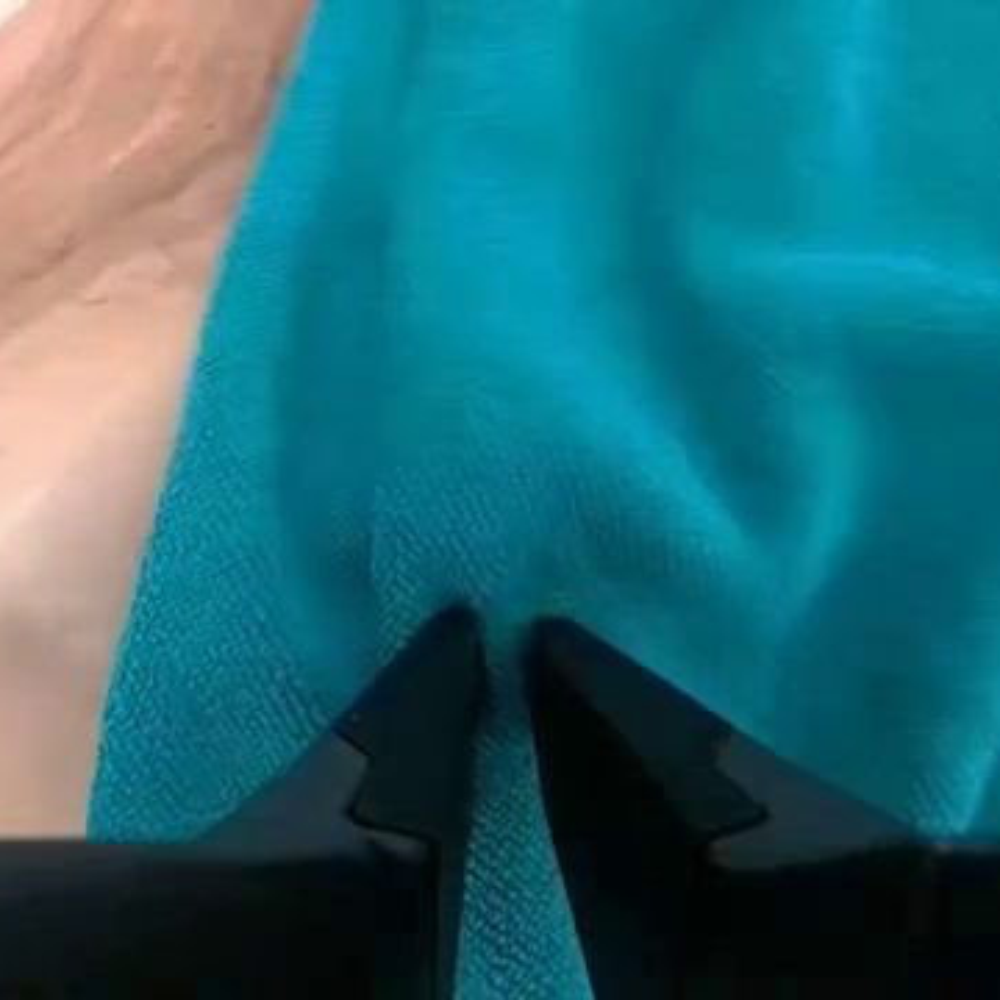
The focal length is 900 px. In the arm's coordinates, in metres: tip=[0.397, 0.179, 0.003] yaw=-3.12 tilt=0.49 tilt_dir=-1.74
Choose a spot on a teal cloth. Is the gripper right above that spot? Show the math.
Teal cloth: at (756, 337)
Where the gripper would land: (505, 663)
Error right in the image ≈ 0.033 m
Error up in the image ≈ 0.042 m
Image right, in the arm's axes = (cos(yaw), sin(yaw)) = (cos(-3.12), sin(-3.12)) = (-1.000, -0.022)
Image up, in the arm's axes = (-sin(yaw), cos(yaw)) = (0.022, -1.000)
Move = error right · image right + error up · image up = 0.033 · (-1.000, -0.022) + 0.042 · (0.022, -1.000) = (-0.032, -0.043) m
Goal = tip + move = (0.397, 0.179) + (-0.032, -0.043) = (0.365, 0.136) m
Distance to move = √((-0.032)² + (-0.043)²) = 0.054 m
Lined up (within 0.02 m)? 0.054 ≥ 0.02, so no
